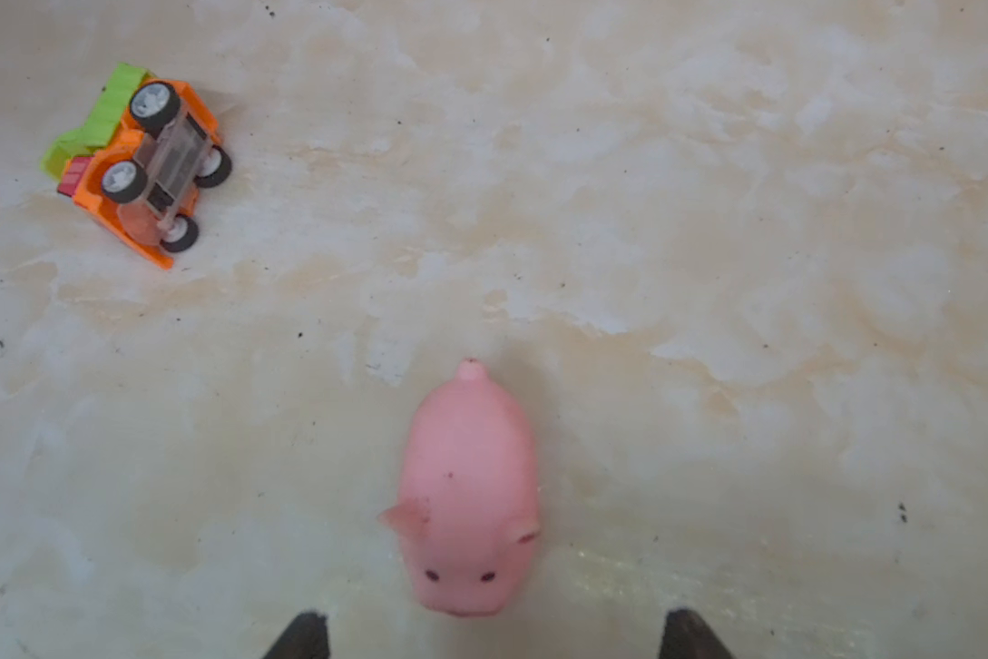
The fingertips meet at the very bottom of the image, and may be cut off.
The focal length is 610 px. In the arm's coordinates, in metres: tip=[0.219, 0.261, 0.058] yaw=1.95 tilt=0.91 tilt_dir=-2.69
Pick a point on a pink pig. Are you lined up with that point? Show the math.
Pink pig: at (462, 516)
Where the gripper would land if lowered straight down: (505, 631)
Error right in the picture ≈ -0.007 m
Error up in the picture ≈ 0.021 m
Picture right, in the arm's axes = (cos(yaw), sin(yaw)) = (cos(1.95), sin(1.95)) = (-0.370, 0.929)
Picture up, in the arm's axes = (-sin(yaw), cos(yaw)) = (-0.929, -0.370)
Move = error right × picture right + error up × picture up = -0.007 × (-0.370, 0.929) + 0.021 × (-0.929, -0.370) = (-0.017, -0.014) m
Target = tip + move = (0.219, 0.261) + (-0.017, -0.014) = (0.202, 0.247) m
Distance to move = √((-0.017)² + (-0.014)²) = 0.022 m
Lined up (within 0.02 m)? 0.022 ≥ 0.02, so no
